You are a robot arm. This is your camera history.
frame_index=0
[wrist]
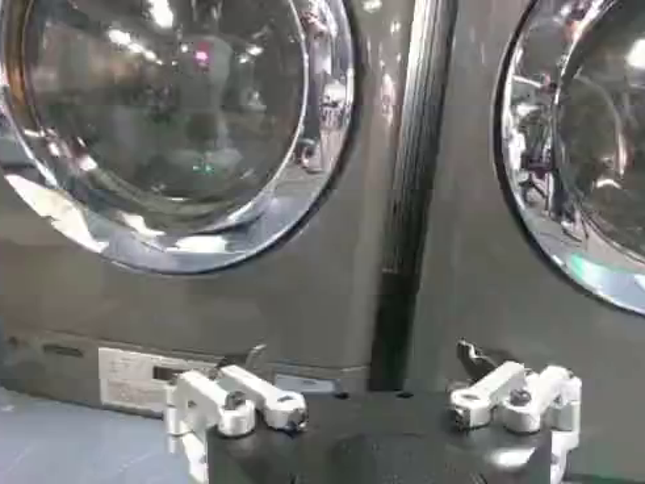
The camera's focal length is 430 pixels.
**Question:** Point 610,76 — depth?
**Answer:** Around 597 mm.

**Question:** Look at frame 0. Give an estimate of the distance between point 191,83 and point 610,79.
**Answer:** Around 612 mm.

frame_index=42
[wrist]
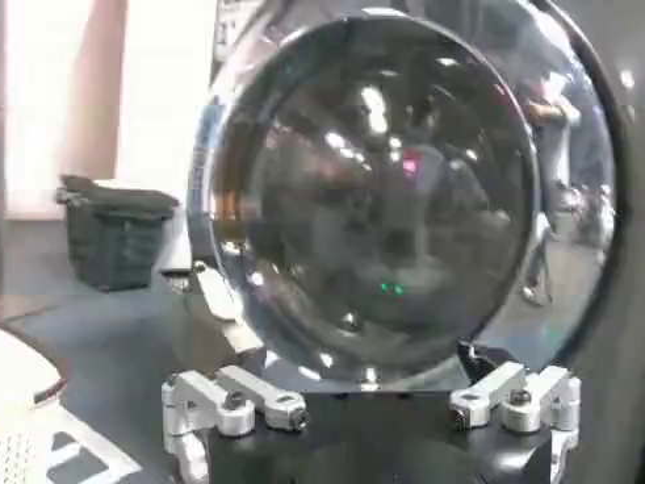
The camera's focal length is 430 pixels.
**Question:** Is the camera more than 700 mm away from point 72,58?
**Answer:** Yes.

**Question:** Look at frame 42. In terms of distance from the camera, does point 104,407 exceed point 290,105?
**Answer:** Yes.

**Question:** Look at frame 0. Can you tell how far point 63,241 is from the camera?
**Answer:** Around 709 mm.

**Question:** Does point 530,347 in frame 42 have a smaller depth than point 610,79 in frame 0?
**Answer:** Yes.

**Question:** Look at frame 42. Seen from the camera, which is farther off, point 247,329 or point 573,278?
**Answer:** Point 247,329.

